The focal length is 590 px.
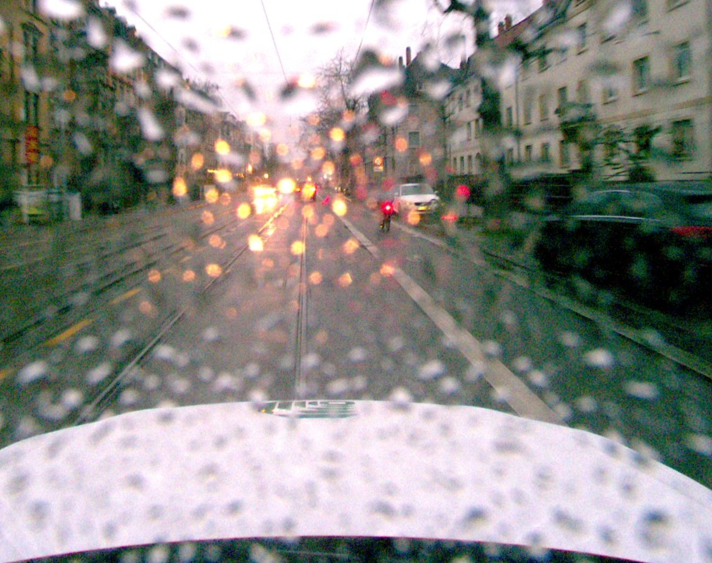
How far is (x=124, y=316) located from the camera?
23.7 ft

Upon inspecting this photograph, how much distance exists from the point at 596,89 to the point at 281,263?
24.8 metres

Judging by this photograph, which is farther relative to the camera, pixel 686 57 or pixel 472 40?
pixel 686 57

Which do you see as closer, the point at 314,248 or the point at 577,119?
the point at 314,248

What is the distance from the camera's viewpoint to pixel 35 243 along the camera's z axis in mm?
18899

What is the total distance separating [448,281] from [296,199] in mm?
39024

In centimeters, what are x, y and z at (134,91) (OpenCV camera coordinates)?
(-2228, -1852, 5522)

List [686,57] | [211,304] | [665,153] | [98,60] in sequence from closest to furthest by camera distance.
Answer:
[211,304], [686,57], [665,153], [98,60]

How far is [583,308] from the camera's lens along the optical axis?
781cm

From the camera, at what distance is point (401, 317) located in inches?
274

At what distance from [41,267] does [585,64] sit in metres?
28.9

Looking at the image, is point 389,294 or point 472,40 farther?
point 472,40

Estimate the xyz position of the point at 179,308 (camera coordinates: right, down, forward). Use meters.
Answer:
(-2.34, 0.33, 7.77)

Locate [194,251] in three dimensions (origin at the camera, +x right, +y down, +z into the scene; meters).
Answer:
(-4.08, -0.75, 14.57)

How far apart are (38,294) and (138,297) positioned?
1776 mm

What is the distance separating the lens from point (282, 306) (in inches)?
304

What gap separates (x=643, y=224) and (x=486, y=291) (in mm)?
2200

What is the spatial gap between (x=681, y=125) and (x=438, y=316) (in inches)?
864

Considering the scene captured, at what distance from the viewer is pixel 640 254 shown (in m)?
7.91

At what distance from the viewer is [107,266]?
39.1 feet

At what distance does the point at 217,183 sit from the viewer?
2937 inches

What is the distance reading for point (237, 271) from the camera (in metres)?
11.0

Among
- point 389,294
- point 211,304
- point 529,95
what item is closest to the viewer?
point 211,304
